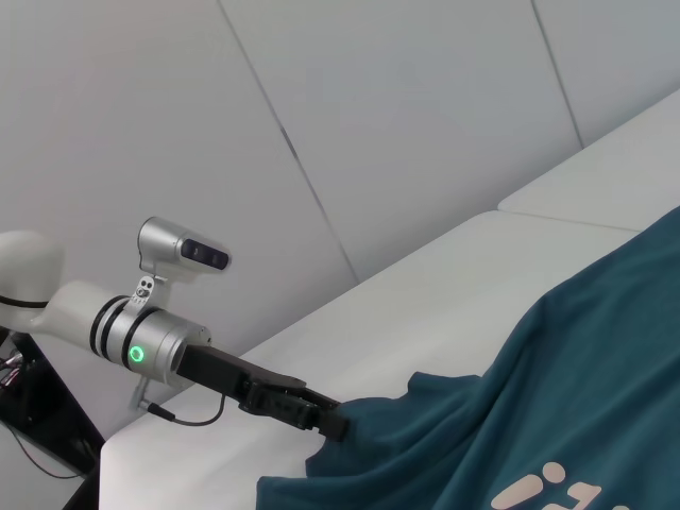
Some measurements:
Q1. How far from the spot at (x=121, y=404) is the spot at (x=255, y=435), in inches?
A1. 11 in.

Q2. How far from the spot at (x=550, y=270) is the spot at (x=192, y=125), in inches?
A2. 19 in.

Q3. How far from the spot at (x=618, y=84) is the spot at (x=362, y=87), in inches?
A3. 15 in.

Q4. how far away is the spot at (x=550, y=270) from the camera in this shot
Answer in inches.
A4. 26 in.

Q5. Out of the spot at (x=255, y=435) and the spot at (x=121, y=404), which is closer in?
A5. The spot at (x=255, y=435).

Q6. does the spot at (x=192, y=125) sit closer to the lens than the spot at (x=618, y=84) does
Answer yes or no.
A6. Yes.

Q7. Report the depth value at the spot at (x=362, y=87). Answer in inches.
A7. 35 in.

